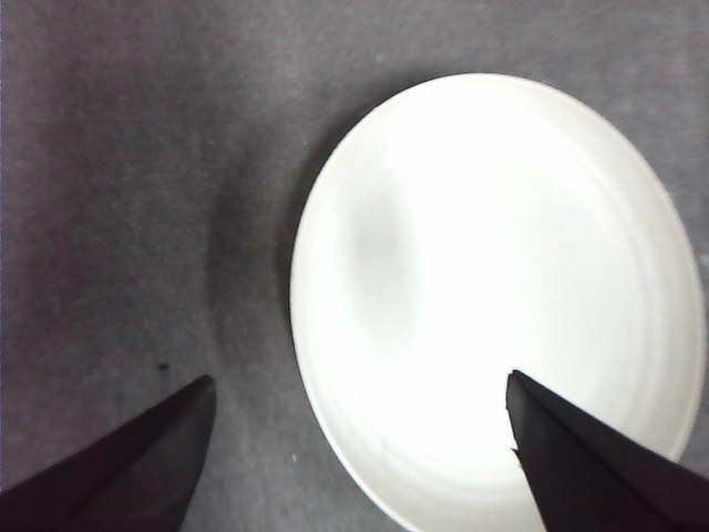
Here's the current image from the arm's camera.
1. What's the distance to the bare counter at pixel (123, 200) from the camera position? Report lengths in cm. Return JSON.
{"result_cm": 19.6}
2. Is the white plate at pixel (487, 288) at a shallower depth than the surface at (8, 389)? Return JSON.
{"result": false}
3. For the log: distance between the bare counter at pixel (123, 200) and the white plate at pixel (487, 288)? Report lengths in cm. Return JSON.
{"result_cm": 16.2}
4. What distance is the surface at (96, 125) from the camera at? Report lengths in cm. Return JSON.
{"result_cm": 19.7}
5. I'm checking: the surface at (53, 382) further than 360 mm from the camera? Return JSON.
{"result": false}
